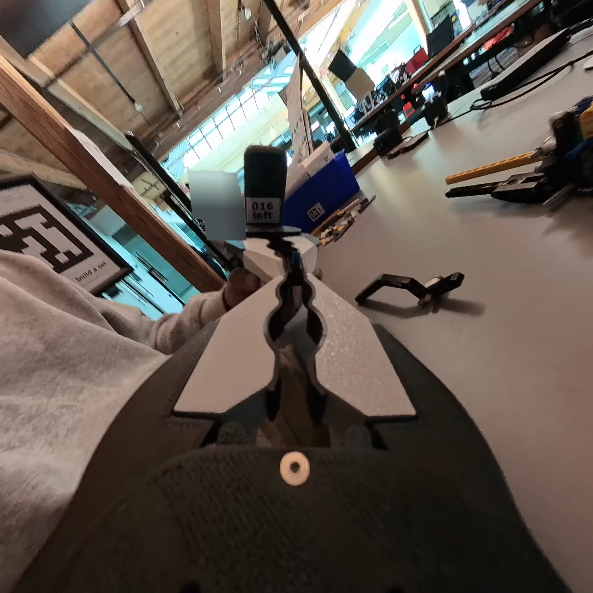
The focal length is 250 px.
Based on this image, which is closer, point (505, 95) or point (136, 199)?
point (505, 95)

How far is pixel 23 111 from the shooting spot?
57.76 inches

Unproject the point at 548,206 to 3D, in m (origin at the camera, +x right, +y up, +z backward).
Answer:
(0.199, 0.071, -0.196)

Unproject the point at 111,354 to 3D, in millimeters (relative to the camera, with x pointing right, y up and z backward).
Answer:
(-201, -63, -269)

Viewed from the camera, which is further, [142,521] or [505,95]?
[505,95]

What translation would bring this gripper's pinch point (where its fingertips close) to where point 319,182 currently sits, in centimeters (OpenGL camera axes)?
(5.8, 26.9, -46.6)

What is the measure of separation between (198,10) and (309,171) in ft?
17.35

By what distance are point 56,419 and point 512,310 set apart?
32.4 cm

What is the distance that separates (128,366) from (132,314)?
0.436ft

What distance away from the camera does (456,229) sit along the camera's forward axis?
25.2 centimetres

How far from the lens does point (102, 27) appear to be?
296.3 centimetres

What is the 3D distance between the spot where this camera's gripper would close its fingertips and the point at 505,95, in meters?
0.61

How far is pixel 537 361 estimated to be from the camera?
0.13 metres

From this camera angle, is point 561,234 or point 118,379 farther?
point 118,379

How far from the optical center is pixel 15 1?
1.51 meters

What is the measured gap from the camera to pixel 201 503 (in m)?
0.04

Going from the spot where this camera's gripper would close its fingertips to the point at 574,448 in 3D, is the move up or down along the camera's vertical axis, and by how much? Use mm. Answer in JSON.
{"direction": "down", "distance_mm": 74}

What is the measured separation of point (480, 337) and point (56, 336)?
35.3 centimetres

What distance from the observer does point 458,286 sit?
0.574 feet

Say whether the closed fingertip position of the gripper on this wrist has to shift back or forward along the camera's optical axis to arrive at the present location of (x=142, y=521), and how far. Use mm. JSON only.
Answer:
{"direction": "back", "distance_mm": 110}

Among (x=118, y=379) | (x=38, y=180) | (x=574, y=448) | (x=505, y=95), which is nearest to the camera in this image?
(x=574, y=448)

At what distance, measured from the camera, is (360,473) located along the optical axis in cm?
4.9

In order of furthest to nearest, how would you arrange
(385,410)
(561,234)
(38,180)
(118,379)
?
1. (38,180)
2. (118,379)
3. (561,234)
4. (385,410)

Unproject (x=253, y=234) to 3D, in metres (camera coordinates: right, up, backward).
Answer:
(-0.044, 0.063, -0.253)

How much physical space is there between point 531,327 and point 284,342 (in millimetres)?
239

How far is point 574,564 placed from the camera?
79mm

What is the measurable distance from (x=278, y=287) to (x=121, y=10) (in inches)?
191.73
